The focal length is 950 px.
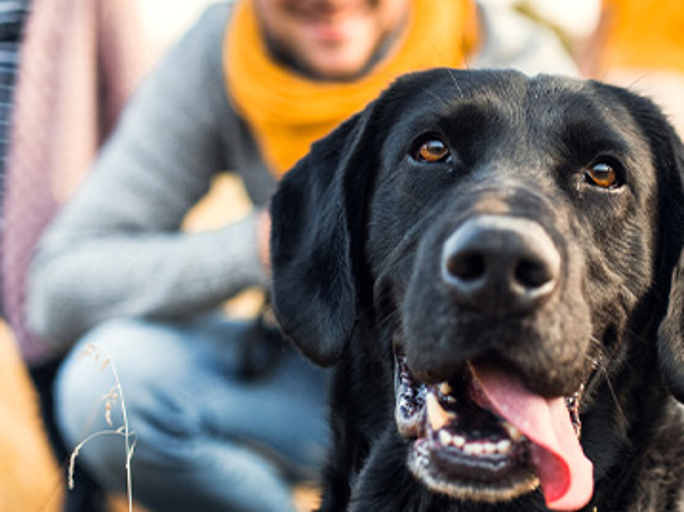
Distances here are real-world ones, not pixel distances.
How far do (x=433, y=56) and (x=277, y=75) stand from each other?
40 cm

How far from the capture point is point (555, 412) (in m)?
1.47

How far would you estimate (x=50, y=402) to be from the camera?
304cm

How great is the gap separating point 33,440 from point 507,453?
273 cm

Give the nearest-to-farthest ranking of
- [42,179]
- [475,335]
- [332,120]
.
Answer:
[475,335] → [332,120] → [42,179]

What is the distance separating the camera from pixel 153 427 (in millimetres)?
2513

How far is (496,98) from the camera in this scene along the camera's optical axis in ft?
5.73

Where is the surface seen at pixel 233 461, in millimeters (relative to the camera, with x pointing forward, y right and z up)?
(2604, -283, -544)

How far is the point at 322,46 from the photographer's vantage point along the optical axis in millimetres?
2497

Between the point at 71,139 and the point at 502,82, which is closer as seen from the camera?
the point at 502,82

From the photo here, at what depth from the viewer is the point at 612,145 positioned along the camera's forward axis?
1.69 meters

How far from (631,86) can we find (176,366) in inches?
53.9

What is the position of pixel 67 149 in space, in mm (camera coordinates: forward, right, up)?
(2983, -829, 328)

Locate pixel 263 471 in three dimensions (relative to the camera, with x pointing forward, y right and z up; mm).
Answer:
(2663, -207, -584)

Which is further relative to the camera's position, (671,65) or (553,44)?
(671,65)

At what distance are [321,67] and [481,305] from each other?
1315 millimetres

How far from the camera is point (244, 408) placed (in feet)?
8.62

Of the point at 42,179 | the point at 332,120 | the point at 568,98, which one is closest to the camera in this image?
the point at 568,98

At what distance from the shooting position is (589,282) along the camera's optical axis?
1.56 meters

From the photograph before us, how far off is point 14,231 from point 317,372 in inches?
39.7

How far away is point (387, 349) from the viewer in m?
1.75

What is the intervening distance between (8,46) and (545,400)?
2341mm

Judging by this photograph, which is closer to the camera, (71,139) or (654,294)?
(654,294)
